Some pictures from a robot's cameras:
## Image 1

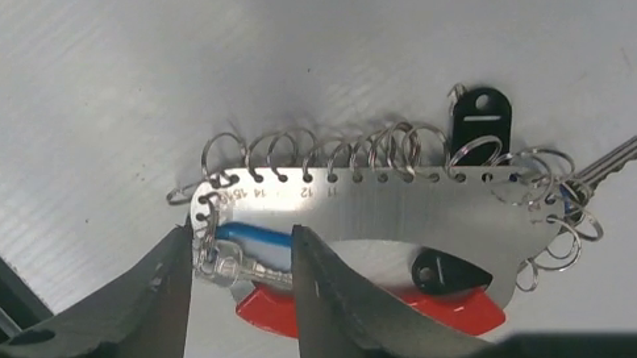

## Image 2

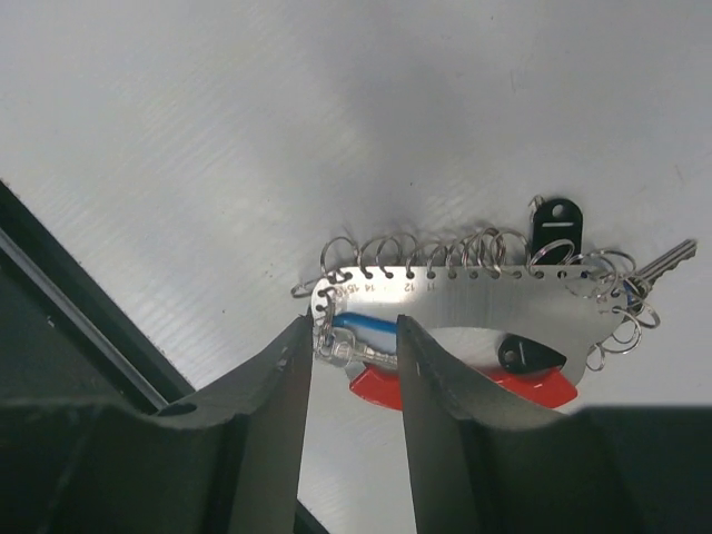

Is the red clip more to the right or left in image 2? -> right
